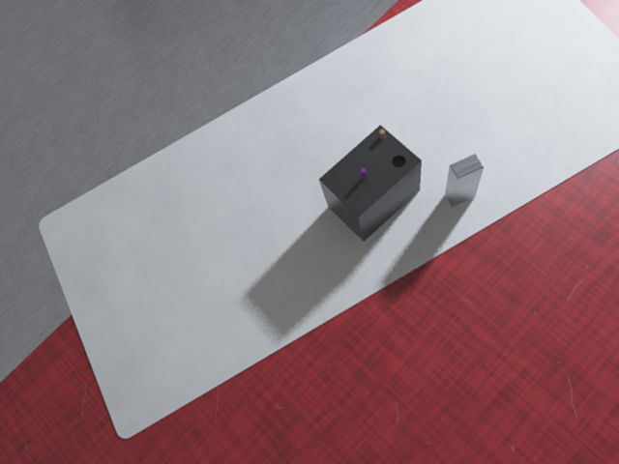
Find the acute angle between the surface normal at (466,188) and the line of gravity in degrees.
90°
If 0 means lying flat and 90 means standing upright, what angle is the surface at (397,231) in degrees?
0°
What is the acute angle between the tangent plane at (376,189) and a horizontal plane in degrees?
0°
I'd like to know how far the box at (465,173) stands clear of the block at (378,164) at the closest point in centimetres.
2.5 centimeters
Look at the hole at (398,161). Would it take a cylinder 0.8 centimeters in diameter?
Yes
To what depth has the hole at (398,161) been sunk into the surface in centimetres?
0.8 centimeters
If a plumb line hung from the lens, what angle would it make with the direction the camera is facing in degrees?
22°
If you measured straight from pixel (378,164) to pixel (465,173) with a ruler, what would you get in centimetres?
7.9 centimeters
